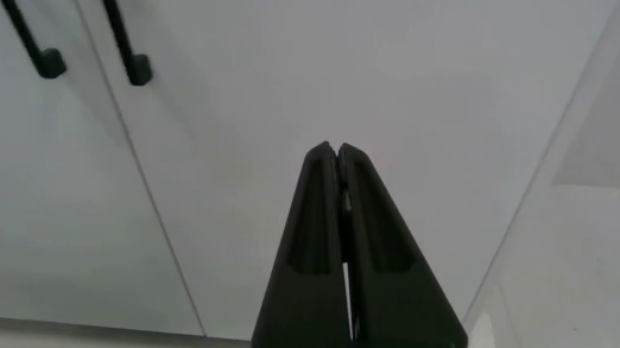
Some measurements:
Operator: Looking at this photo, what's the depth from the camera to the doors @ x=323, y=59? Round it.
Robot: 27 cm.
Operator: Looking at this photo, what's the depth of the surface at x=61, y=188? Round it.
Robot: 41 cm.
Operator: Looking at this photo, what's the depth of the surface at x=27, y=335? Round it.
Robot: 74 cm.
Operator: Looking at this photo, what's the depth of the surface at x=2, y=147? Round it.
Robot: 37 cm.
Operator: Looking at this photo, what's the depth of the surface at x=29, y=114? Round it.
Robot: 34 cm.
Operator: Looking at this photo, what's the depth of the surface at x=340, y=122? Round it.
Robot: 31 cm.
